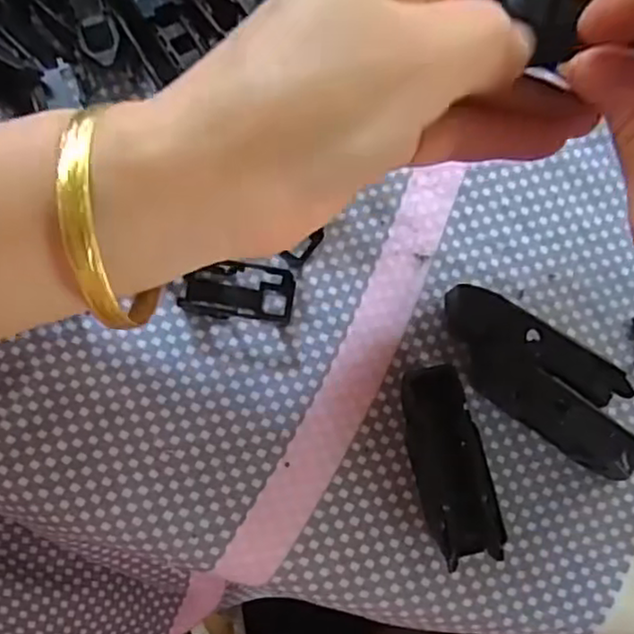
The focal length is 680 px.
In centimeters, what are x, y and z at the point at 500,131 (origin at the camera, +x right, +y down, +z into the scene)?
(5.3, -5.3, 21.8)

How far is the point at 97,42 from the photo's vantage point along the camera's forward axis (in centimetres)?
24.6

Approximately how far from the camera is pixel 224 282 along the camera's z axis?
24.3 cm

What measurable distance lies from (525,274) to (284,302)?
8.9 cm

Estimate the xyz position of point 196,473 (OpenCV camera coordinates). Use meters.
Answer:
(-0.041, 0.054, 0.223)

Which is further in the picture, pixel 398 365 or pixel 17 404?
pixel 398 365

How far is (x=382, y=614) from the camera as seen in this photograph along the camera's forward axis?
22.5cm

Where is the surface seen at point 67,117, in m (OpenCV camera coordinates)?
(-0.060, -0.047, 0.165)

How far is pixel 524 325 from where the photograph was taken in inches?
9.25

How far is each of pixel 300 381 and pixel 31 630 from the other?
0.485ft

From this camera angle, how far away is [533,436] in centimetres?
24.5

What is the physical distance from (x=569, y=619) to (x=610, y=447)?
62 mm

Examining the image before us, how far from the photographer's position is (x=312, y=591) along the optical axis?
222 mm

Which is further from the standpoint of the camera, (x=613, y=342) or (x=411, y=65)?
(x=613, y=342)

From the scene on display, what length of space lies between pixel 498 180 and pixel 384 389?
0.298ft

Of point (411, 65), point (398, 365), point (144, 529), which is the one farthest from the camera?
point (398, 365)

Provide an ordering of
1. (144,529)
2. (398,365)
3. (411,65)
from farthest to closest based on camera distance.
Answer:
(398,365), (144,529), (411,65)

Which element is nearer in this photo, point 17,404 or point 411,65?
point 411,65

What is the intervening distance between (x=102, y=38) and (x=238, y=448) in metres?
0.151

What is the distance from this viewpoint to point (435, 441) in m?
0.229

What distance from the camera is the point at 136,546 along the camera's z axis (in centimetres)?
21.5

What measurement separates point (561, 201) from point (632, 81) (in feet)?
0.266

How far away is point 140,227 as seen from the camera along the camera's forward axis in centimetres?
16.3
